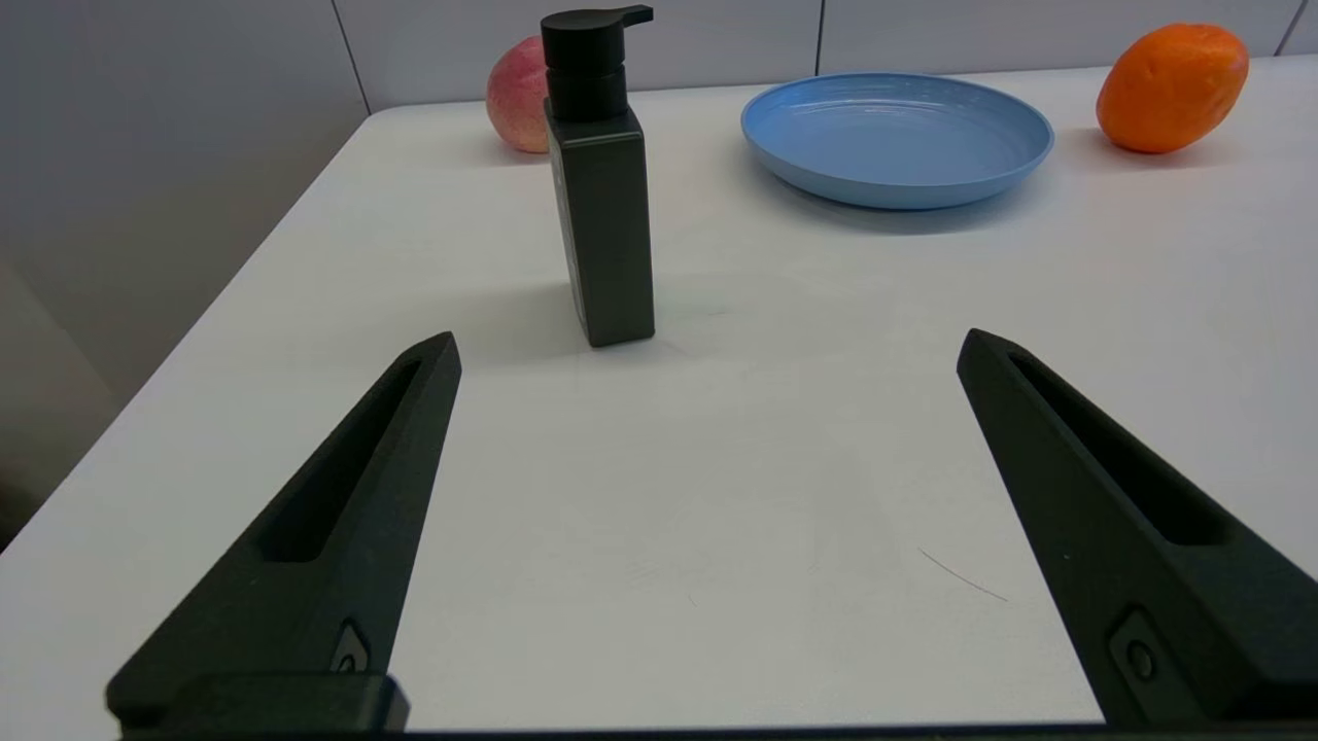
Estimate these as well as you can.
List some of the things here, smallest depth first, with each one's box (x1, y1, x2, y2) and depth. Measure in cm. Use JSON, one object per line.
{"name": "black pump bottle", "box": [541, 5, 655, 347], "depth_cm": 25.5}
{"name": "orange fruit", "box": [1097, 24, 1249, 153], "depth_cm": 40.9}
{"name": "red peach", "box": [486, 35, 548, 153], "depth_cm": 45.5}
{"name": "blue plate", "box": [741, 73, 1053, 210], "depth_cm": 47.3}

